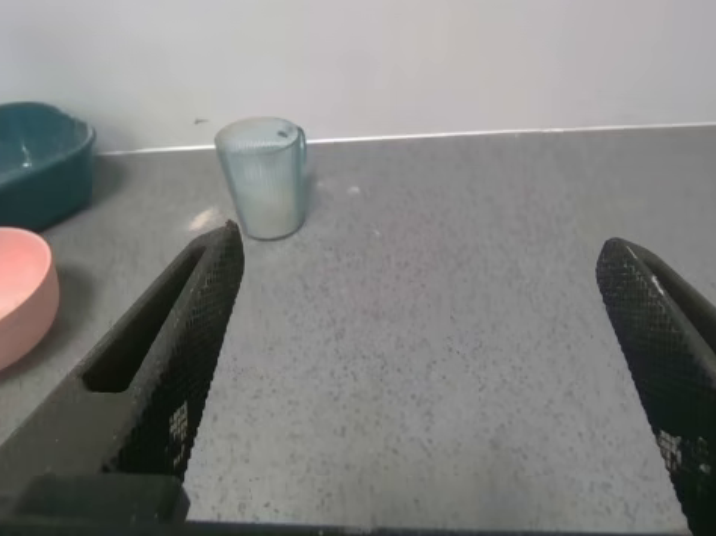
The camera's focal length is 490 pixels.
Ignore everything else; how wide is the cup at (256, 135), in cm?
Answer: The cup at (256, 135) is approximately 7.5 centimeters in width.
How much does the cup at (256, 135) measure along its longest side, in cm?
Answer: The object referred to as the cup at (256, 135) is roughly 12.9 centimeters long.
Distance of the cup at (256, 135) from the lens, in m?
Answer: Looking through the camera, the cup at (256, 135) is about 0.521 meters away.
